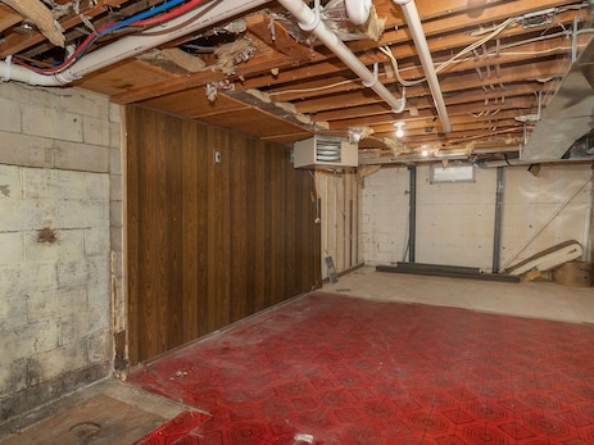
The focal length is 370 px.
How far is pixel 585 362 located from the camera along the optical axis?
3353 mm

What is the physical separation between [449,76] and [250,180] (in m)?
2.40

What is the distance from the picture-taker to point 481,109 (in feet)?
11.3

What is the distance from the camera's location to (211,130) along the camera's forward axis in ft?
12.5

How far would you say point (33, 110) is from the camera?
2329mm

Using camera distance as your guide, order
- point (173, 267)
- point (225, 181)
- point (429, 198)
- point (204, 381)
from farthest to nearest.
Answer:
point (429, 198) → point (225, 181) → point (173, 267) → point (204, 381)

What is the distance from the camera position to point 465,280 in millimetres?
7018

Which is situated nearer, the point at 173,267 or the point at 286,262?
the point at 173,267

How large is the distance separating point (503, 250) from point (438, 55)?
19.3 feet

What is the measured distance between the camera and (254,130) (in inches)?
162

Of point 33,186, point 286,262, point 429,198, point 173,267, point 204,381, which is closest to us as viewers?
point 33,186

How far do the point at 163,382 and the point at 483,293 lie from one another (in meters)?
5.02

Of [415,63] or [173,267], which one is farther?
[173,267]

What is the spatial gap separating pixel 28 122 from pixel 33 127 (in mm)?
42

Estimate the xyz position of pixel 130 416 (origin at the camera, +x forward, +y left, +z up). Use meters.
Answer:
(2.32, 1.09, -1.26)

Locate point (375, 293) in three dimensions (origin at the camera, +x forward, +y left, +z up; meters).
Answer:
(5.90, -1.19, -1.10)

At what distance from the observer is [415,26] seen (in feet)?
5.49

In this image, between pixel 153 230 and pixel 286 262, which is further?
pixel 286 262

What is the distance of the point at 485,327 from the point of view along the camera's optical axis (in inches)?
169

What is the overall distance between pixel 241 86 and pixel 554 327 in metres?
4.17

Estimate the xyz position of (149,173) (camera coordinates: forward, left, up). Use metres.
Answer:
(3.13, 1.29, 0.42)

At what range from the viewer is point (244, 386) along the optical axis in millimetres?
2773

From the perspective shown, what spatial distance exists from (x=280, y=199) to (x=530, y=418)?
3456mm
